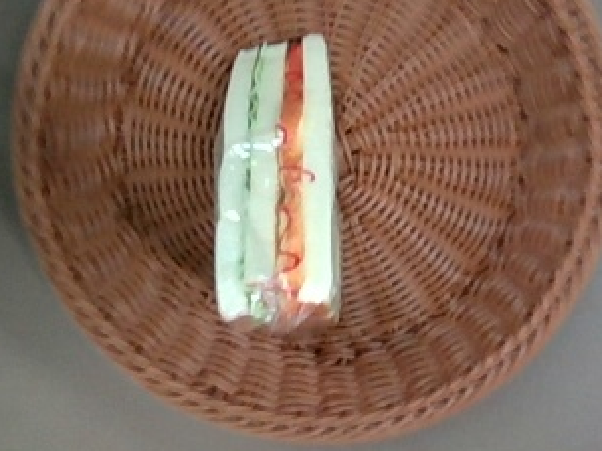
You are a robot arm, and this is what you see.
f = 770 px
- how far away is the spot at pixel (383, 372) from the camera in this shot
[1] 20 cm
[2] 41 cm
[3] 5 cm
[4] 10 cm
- [2] 41 cm
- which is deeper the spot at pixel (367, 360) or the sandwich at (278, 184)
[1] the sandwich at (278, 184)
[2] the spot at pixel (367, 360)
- [2] the spot at pixel (367, 360)
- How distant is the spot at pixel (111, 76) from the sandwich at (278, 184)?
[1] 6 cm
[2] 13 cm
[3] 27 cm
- [2] 13 cm
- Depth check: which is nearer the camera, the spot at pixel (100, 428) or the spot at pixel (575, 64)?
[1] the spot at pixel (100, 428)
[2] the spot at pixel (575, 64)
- [2] the spot at pixel (575, 64)
